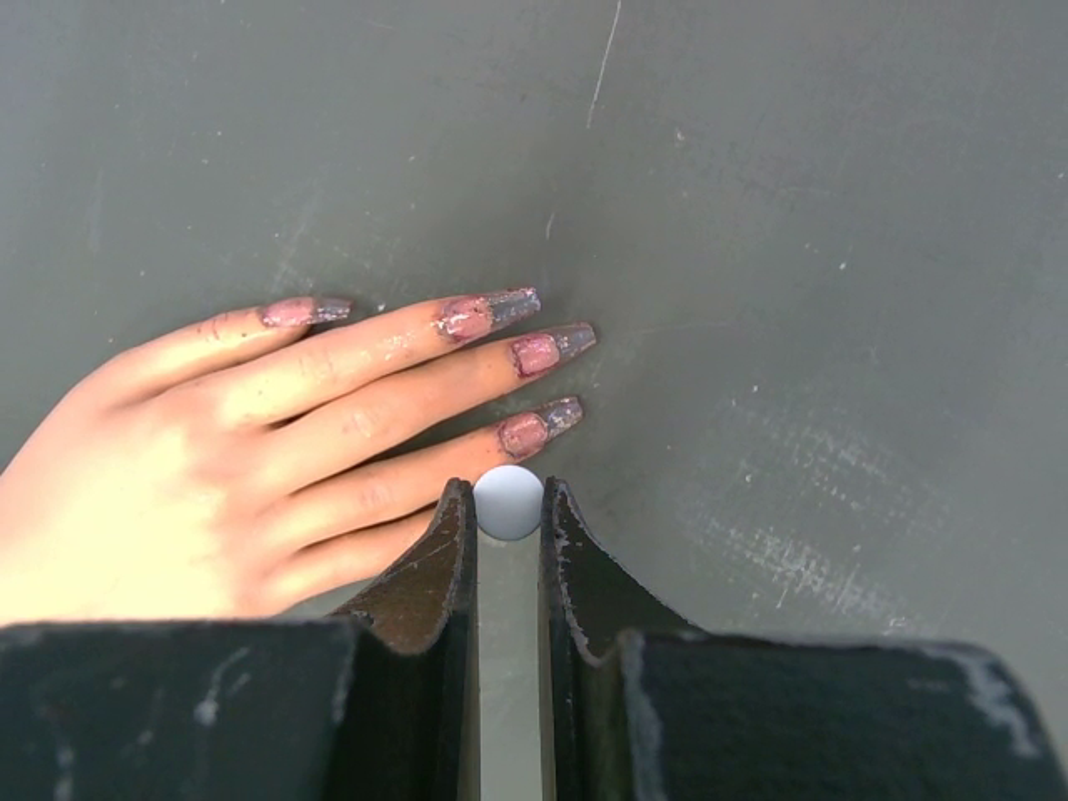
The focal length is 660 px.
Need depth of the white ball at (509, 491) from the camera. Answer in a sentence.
From the viewpoint of this photo, the white ball at (509, 491) is 13.0 centimeters away.
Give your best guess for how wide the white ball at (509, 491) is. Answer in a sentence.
For the white ball at (509, 491), the width is 1.3 centimeters.
